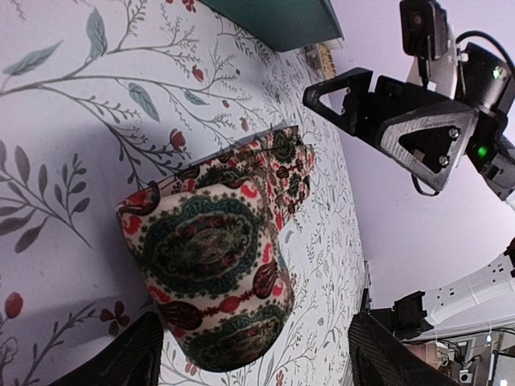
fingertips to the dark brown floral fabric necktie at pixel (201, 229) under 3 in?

yes

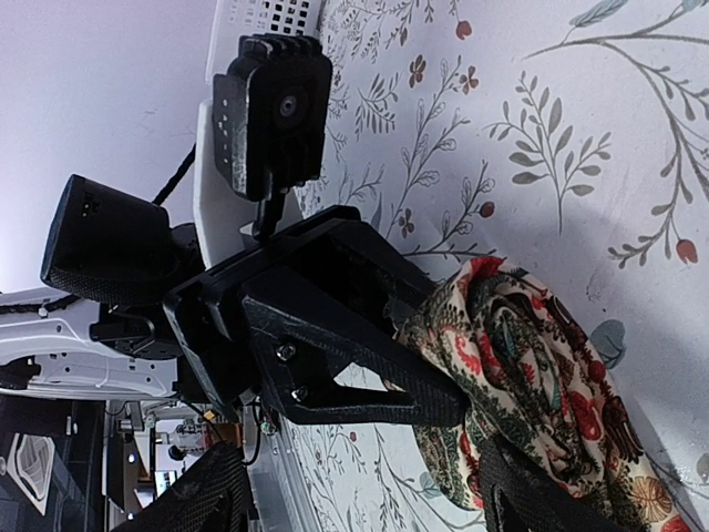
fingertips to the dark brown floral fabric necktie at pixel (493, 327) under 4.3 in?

yes

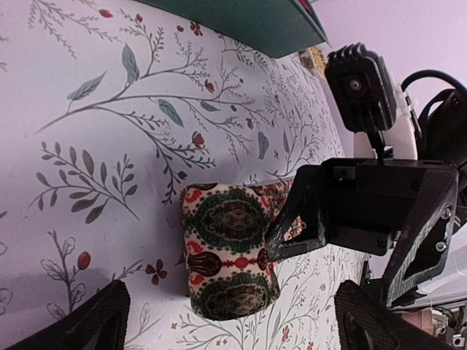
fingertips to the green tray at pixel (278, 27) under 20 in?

yes

